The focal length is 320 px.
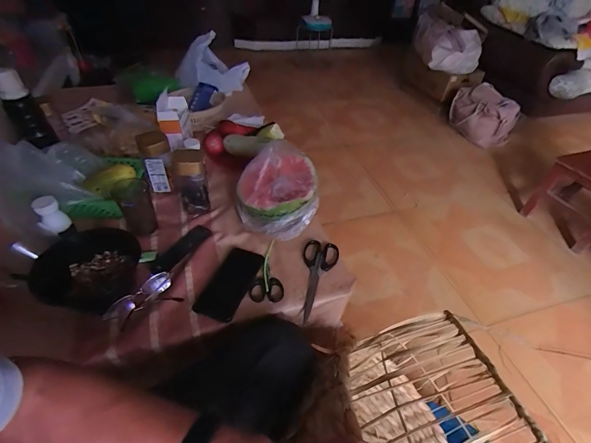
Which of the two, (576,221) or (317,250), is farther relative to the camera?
(576,221)

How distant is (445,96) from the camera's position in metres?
2.033

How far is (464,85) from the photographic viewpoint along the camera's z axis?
201.9cm

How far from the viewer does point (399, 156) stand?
175.0cm

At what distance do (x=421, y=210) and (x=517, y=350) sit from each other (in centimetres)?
66.2

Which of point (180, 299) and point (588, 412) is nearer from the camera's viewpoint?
point (180, 299)

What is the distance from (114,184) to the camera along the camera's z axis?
689mm

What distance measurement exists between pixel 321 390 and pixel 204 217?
0.457m

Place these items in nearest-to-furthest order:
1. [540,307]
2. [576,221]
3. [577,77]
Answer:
[540,307]
[576,221]
[577,77]

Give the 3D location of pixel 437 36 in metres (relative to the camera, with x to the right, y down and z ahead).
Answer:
(0.892, -1.164, 2.008)

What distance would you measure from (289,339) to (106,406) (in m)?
0.256

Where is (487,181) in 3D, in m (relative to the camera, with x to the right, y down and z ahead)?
(0.994, -0.206, 1.655)

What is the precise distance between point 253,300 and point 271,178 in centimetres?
24.8

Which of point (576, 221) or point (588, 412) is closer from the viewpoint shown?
point (588, 412)

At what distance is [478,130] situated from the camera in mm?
1847

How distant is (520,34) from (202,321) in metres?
2.222

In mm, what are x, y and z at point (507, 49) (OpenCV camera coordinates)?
(1233, -999, 1860)

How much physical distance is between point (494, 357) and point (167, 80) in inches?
57.49

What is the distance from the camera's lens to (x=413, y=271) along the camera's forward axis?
46.77 inches

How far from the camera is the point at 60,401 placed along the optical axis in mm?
293

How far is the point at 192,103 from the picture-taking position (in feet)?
3.484

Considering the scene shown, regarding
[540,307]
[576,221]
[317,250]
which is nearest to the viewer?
[317,250]

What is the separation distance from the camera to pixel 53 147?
725 millimetres
